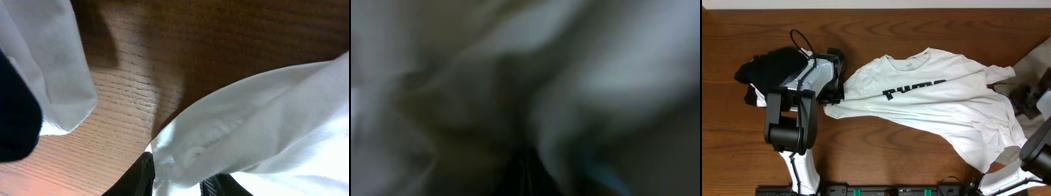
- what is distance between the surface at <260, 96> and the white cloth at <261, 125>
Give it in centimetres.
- 1.3 cm
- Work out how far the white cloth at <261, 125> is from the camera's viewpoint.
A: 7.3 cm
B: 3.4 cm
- A
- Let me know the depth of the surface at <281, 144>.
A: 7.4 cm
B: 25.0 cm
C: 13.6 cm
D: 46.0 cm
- A
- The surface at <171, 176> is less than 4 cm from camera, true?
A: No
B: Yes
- A
